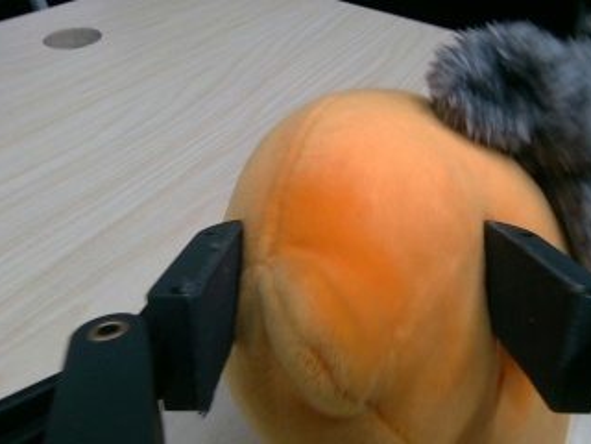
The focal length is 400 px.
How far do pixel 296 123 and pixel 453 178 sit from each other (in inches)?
1.55

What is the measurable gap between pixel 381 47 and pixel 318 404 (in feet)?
1.23

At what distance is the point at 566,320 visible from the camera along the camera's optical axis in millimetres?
65

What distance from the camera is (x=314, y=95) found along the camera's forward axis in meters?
0.32

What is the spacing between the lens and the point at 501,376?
0.279 feet

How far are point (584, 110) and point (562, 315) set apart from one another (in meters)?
0.07

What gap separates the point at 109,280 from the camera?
0.20 metres

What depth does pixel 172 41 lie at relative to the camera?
387 mm

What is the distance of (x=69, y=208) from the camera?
0.23m

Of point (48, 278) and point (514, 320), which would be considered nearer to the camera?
point (514, 320)

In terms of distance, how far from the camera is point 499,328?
83 millimetres

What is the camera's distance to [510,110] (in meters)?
0.09

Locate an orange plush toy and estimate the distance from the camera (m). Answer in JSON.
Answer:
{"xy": [370, 259], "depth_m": 0.082}

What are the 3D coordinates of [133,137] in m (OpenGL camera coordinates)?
(-0.109, 0.057, -0.280)

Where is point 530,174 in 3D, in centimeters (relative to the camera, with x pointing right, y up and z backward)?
(6.0, 1.2, -9.8)

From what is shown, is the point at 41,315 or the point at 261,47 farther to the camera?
the point at 261,47

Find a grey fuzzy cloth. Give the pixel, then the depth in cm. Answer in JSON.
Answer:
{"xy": [534, 95], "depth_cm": 10.4}

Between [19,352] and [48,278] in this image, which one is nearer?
[19,352]

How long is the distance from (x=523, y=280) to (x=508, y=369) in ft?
0.08
